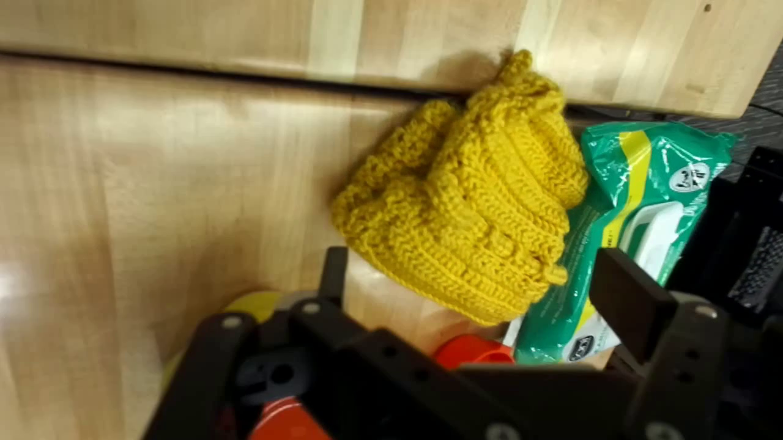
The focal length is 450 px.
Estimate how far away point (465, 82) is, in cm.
28.6
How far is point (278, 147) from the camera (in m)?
0.25
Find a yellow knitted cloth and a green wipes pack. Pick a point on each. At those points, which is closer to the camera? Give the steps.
Yellow knitted cloth: pixel (452, 203), depth ≈ 22.9 cm
Green wipes pack: pixel (656, 161), depth ≈ 33.5 cm
Depths: 22.9 < 33.5
Answer: yellow knitted cloth
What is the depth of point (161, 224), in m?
0.25
